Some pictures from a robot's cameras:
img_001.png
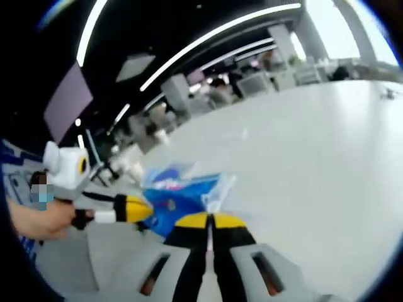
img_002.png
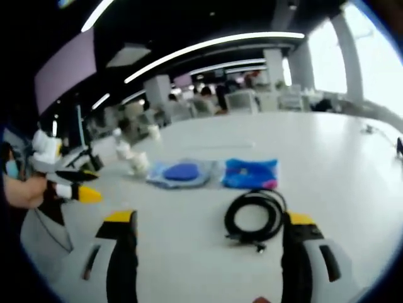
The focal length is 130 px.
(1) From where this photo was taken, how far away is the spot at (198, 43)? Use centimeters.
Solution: About 288.0 cm
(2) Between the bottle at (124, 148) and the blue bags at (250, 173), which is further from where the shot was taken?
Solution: The bottle
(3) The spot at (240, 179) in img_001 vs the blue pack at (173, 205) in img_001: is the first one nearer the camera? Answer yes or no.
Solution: No
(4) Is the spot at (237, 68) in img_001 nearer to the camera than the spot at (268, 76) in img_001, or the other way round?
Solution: The spot at (268, 76) in img_001
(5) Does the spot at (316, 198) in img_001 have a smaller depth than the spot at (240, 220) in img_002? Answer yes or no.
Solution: Yes
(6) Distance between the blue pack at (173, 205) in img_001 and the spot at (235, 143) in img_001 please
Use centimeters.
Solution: About 28.6 cm
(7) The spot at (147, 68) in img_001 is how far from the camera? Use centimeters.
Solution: About 320.5 cm
